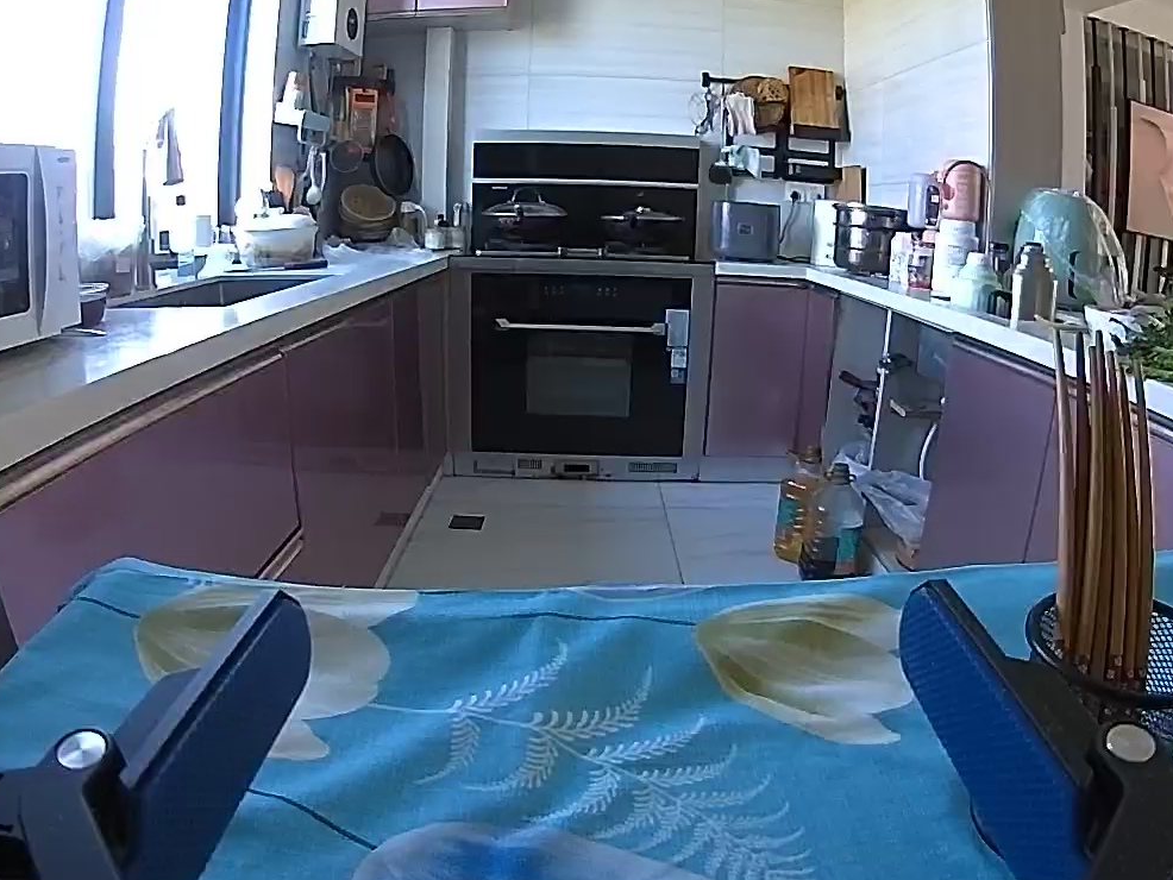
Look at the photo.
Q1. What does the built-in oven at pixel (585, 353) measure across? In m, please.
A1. 0.82 metres.

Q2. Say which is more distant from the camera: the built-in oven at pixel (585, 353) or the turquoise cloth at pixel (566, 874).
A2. The built-in oven.

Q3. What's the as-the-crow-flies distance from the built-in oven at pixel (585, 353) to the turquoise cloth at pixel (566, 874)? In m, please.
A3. 2.31 metres.

